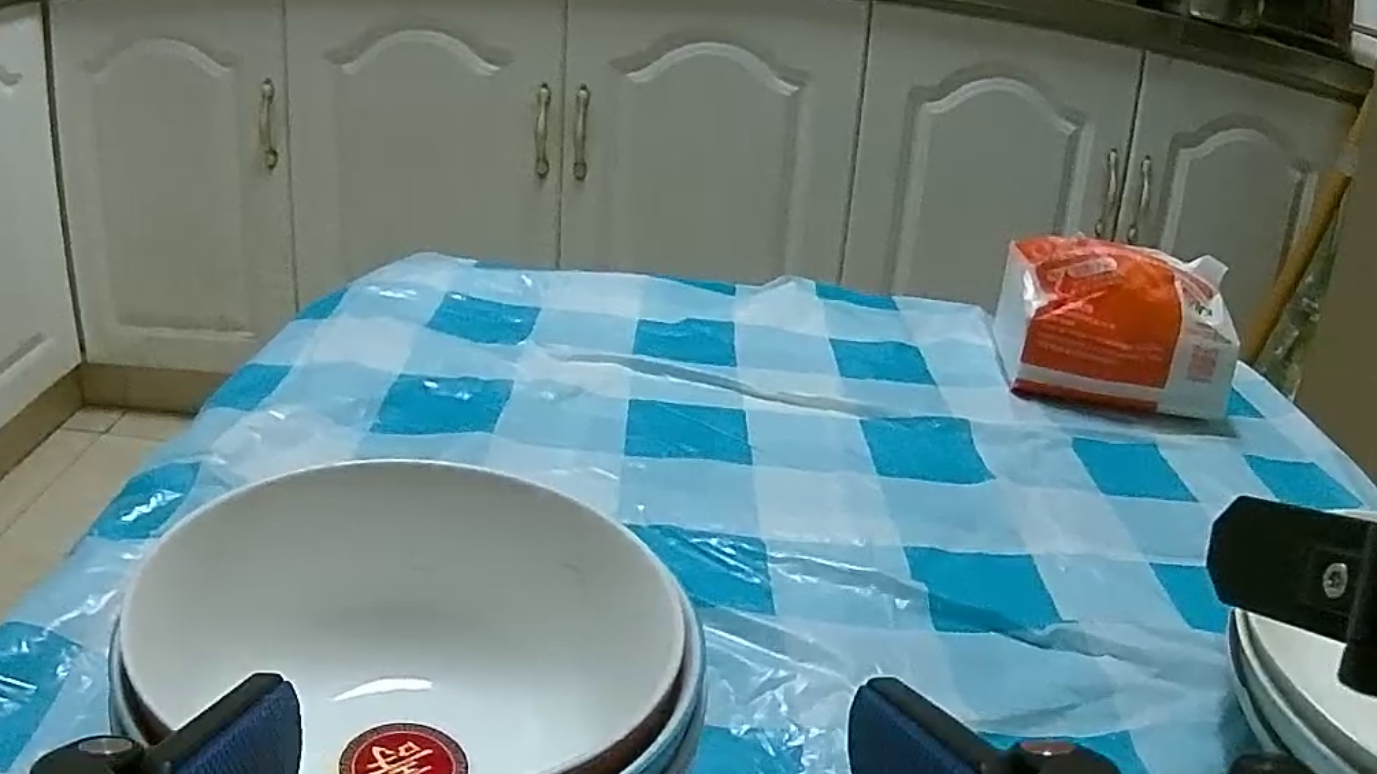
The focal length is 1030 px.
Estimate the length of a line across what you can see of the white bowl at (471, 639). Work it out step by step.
True span ~ 10.4 cm
Edges: (119, 647), (685, 647)
Apparent span = 685 - 119 = 566 px
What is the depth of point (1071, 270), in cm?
46.4
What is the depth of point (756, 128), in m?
1.222
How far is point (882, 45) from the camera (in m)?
1.156
